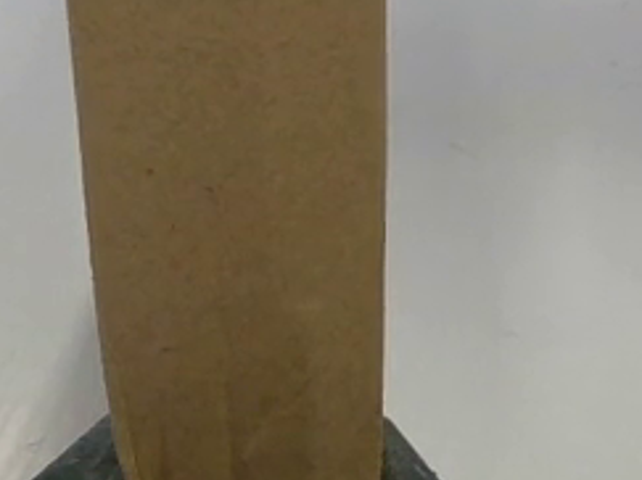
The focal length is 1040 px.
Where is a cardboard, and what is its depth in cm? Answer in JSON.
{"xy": [220, 69], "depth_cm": 9.7}
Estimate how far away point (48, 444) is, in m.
0.285
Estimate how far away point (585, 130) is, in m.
0.472
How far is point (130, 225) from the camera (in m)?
0.101
